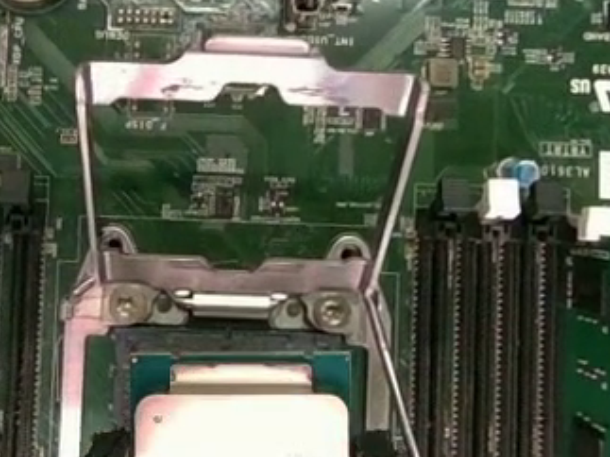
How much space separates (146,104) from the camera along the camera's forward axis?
0.567 feet

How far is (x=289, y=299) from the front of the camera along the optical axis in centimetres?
17.4

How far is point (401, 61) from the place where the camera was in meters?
0.182

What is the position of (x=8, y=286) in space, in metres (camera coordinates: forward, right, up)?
(0.167, -0.068, -0.014)

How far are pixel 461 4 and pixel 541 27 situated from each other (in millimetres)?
20

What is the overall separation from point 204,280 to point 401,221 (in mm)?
48

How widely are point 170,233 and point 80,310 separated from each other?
0.027 metres

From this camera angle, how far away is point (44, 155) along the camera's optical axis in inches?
6.68

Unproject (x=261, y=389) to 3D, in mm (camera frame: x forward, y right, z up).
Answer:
(155, -9, -32)

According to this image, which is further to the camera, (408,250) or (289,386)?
(408,250)

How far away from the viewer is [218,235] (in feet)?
0.580

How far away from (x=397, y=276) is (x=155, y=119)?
2.66 inches

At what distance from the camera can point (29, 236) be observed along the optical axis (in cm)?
16.8

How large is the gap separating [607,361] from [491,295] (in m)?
0.027

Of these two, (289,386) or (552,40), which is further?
(552,40)

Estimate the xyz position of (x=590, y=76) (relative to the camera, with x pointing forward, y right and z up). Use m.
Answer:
(0.189, 0.068, 0.037)

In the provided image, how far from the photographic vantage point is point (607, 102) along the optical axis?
190 mm

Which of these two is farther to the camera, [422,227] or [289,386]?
[422,227]

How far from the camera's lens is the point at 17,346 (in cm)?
16.9

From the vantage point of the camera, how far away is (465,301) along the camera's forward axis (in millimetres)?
183

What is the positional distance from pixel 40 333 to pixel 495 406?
10.6cm
